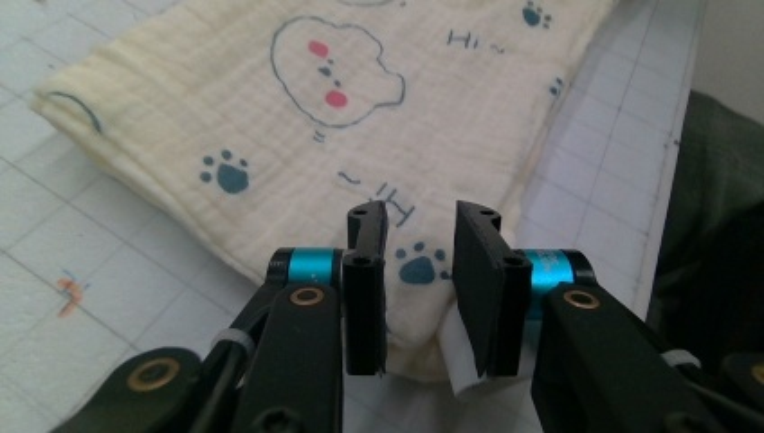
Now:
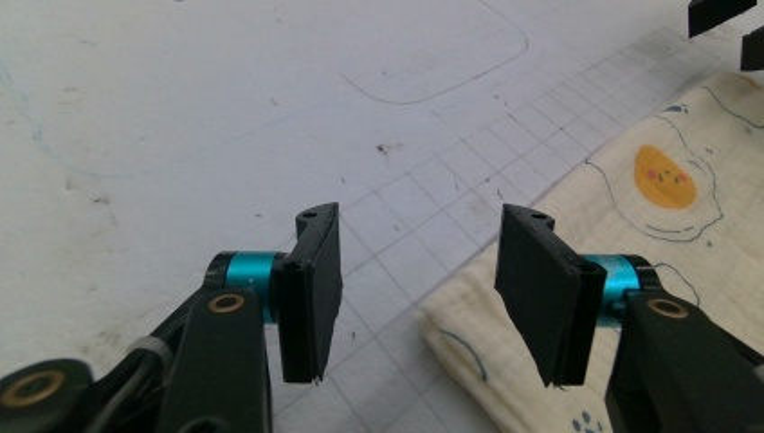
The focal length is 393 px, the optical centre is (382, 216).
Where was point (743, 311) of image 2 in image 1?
[455, 64]
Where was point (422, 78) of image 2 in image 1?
out of view
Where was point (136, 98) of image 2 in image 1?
out of view
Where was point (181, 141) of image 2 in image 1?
out of view
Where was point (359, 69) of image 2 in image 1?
out of view
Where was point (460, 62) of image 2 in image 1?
out of view
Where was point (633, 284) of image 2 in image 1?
on the gripper
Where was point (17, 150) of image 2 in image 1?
out of view
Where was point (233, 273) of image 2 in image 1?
on the gripper
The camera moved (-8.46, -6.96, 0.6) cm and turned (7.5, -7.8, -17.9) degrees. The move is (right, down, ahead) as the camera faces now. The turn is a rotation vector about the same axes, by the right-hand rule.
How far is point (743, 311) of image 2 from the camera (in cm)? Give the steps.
Match in image 1: (455, 64)
Lens distortion: small
With the camera's turn undone = (455, 64) rotated by (-7.5, 7.8, 17.9) degrees = (544, 153)
Disparity in x = 544 - 743 = -199 px
Pixels from centre = 544 - 382 = 162 px
Depth = (focal length · move right - pixels from centre · move ahead) / disparity = (393 · (-8.46) - 162 · 0.6) / (-199) = (-3324.78 - 97.2) / (-199) = -3421.98 / (-199) = 17.2 cm
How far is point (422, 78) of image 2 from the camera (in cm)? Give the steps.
Match in image 1: out of view, so can't triangulate
Depth by eye ≈ 22.1 cm
